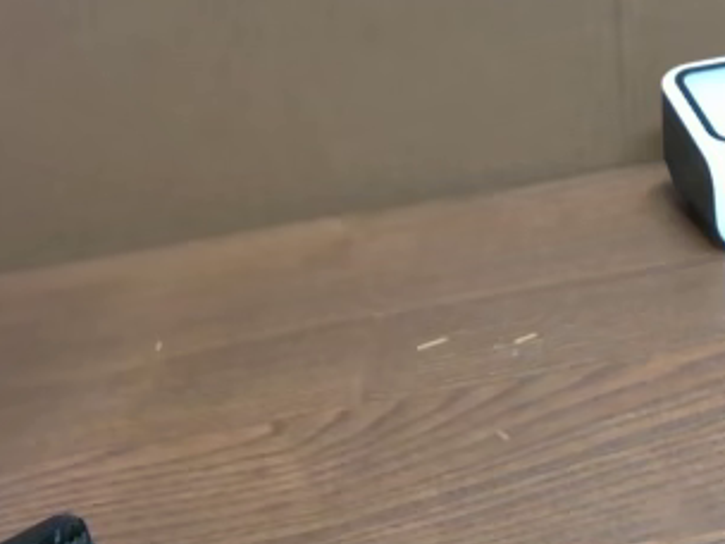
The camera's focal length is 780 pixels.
- Along the optical axis, what's the offset from point (x=556, y=330) to point (x=187, y=137)? Use cm.
= 19.6
- is the camera less than 74 cm away from point (x=466, y=34)
= yes
- Tell me whether point (x=432, y=149) is closer to the camera than point (x=420, y=337).
= no
- How far does point (x=516, y=60) lie from the point of view of this shot? Use cm.
= 57.8
- I want to know how far point (x=420, y=337) is from point (x=466, y=34). Use cm.
= 24.8
- How far away from the viewer does point (x=87, y=301) sit? Use cm.
= 58.6
